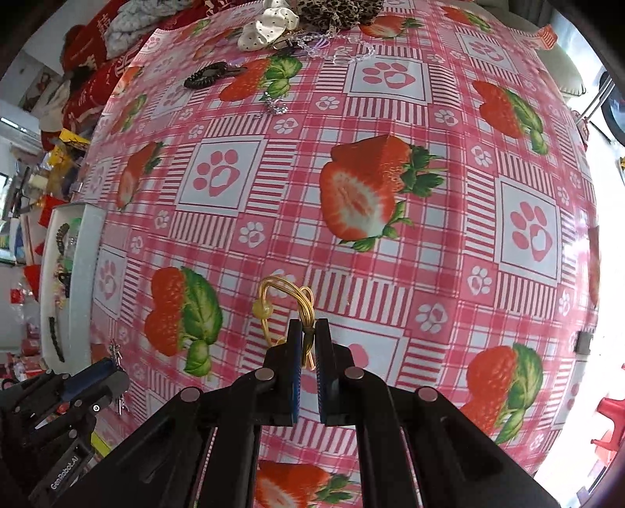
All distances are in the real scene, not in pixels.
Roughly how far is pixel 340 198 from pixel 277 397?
125 millimetres

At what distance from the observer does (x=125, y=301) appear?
0.191m

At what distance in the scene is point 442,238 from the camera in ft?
0.437

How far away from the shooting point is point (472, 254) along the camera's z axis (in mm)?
127

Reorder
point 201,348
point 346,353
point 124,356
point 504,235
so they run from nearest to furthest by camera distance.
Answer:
point 346,353, point 504,235, point 201,348, point 124,356

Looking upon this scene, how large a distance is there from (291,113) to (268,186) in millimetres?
72

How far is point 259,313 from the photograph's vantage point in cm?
14.5

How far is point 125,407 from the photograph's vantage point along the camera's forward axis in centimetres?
18.3

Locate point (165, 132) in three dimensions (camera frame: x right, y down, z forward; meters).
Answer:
(-0.161, -0.153, 0.208)

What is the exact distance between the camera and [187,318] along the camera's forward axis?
16.9 cm

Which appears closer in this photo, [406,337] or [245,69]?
[406,337]

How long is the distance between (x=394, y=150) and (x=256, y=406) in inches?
6.62

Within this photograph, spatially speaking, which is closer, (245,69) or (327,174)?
(327,174)

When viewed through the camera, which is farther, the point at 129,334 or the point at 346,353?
the point at 129,334

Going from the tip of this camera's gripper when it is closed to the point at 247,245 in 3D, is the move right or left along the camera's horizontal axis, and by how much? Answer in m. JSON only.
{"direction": "left", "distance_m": 0.042}

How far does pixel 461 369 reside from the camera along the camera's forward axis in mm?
120

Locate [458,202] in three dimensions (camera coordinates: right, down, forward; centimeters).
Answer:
(10.0, -4.2, 13.2)

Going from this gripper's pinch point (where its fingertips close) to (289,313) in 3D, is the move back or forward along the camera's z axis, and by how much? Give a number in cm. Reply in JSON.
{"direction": "forward", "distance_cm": 2.3}

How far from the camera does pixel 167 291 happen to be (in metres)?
0.177

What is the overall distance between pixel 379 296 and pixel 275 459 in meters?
0.146

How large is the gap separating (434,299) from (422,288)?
1.0 centimetres

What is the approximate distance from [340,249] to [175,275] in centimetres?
13.3

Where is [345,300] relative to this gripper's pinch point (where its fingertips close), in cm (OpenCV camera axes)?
(2.3, -1.6, 1.4)

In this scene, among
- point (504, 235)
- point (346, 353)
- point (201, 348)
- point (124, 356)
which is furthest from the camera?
point (124, 356)

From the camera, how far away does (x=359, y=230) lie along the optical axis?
14.6 centimetres

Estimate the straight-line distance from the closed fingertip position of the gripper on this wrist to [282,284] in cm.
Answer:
3.3

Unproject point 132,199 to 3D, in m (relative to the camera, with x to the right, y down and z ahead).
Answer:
(-0.190, -0.074, 0.205)
